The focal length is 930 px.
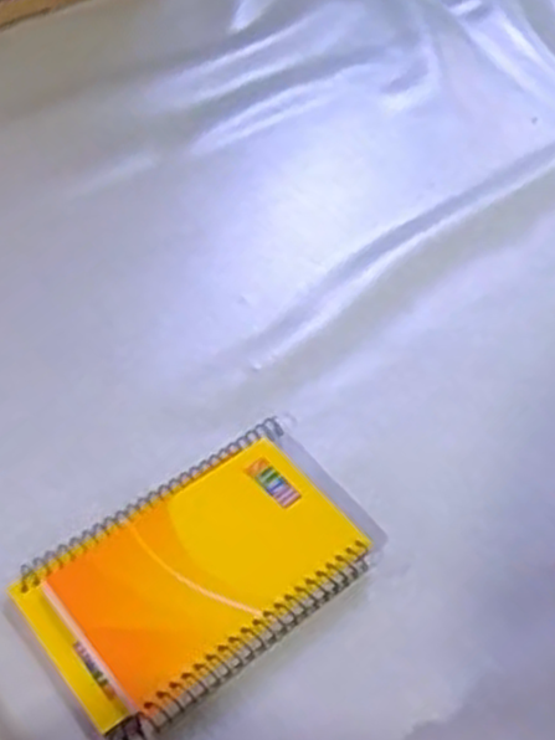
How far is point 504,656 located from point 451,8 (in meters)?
0.582

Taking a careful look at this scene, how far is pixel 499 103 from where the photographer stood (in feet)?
2.354

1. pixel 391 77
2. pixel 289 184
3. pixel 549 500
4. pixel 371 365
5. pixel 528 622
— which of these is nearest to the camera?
pixel 528 622

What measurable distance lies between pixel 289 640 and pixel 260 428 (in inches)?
4.49

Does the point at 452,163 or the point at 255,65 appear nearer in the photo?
the point at 452,163

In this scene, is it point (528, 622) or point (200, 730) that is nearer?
point (200, 730)

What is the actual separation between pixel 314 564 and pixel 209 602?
0.053 metres

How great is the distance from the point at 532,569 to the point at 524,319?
17.3 centimetres

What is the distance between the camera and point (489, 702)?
41.5 cm

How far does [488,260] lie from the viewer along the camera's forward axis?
603 millimetres

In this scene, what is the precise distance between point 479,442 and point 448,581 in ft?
0.296

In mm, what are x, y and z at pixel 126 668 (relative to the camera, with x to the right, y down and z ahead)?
(-65, 127, 406)

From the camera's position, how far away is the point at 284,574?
43.5 centimetres

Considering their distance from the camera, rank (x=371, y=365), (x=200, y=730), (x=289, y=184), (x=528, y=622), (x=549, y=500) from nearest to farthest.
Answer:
(x=200, y=730)
(x=528, y=622)
(x=549, y=500)
(x=371, y=365)
(x=289, y=184)

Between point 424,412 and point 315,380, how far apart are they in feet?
0.207

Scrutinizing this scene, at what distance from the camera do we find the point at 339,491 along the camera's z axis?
1.561 feet

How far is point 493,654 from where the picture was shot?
43.0 cm

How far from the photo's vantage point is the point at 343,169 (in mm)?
647

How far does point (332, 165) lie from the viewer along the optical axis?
65.1 cm

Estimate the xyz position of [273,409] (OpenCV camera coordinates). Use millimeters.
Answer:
(-2, 21, 512)

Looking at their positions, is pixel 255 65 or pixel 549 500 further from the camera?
pixel 255 65

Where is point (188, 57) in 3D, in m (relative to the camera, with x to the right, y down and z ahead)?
(-0.072, -0.253, 0.736)

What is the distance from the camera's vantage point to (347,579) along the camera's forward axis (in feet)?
1.448
